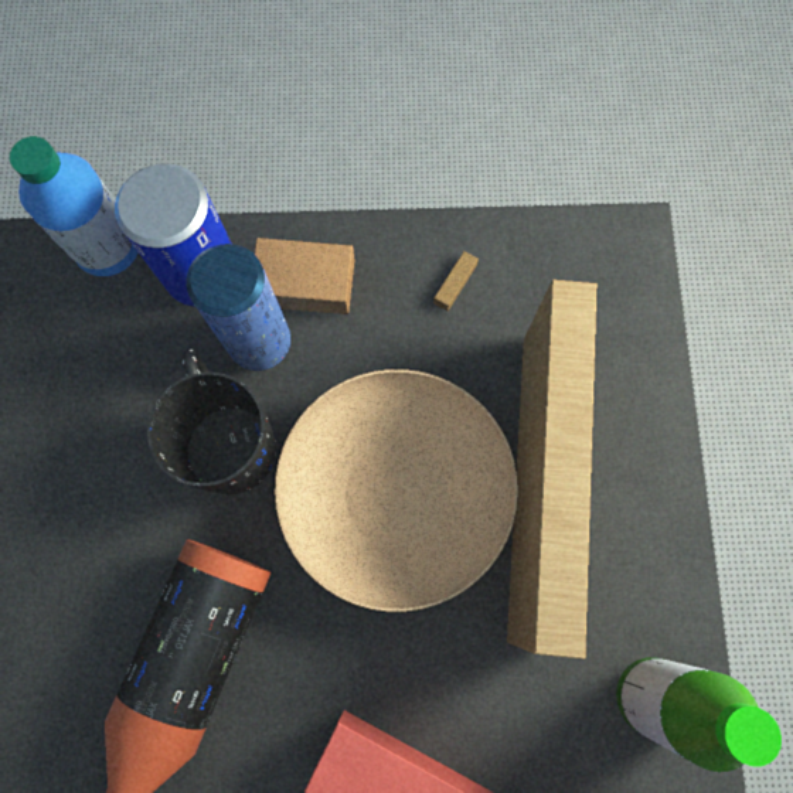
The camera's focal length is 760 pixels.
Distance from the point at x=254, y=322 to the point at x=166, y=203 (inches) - 4.2 in
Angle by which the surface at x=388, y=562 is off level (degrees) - 34 degrees
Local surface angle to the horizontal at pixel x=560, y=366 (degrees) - 0 degrees
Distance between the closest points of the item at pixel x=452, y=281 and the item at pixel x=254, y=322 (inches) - 4.9 in
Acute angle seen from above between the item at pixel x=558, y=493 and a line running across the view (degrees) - 85 degrees
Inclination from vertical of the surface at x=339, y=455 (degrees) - 55 degrees
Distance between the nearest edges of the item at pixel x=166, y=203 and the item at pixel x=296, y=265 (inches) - 0.6 in
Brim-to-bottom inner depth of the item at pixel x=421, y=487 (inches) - 2.0 in
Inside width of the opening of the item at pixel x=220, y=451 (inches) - 3.1 in
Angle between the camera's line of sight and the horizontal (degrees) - 75 degrees
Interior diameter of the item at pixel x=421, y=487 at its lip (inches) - 6.8 in
